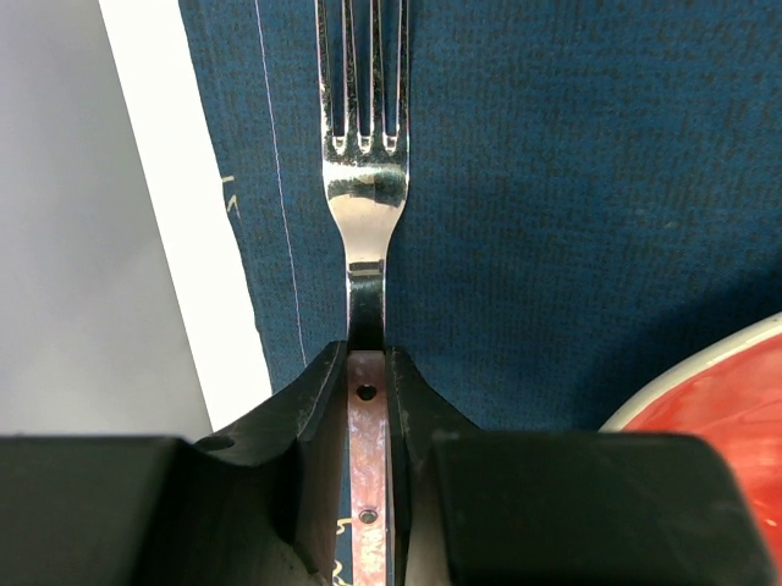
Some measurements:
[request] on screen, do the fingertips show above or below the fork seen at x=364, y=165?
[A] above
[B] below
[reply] [B] below
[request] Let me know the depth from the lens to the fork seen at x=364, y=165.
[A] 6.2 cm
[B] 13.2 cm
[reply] [B] 13.2 cm
